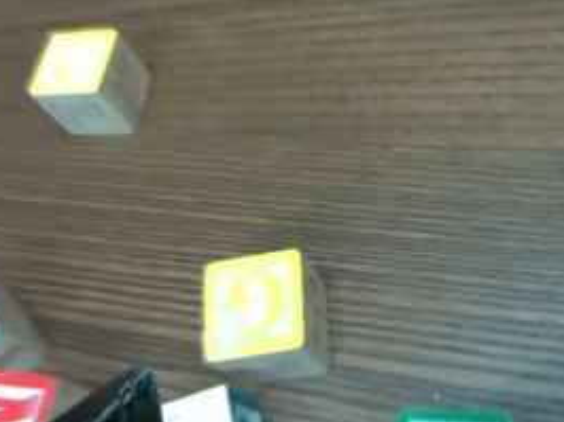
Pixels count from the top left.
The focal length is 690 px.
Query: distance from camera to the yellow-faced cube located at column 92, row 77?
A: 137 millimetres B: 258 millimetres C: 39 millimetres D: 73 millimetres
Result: B
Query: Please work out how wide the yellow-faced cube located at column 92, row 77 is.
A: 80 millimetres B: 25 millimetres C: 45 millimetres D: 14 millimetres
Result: C
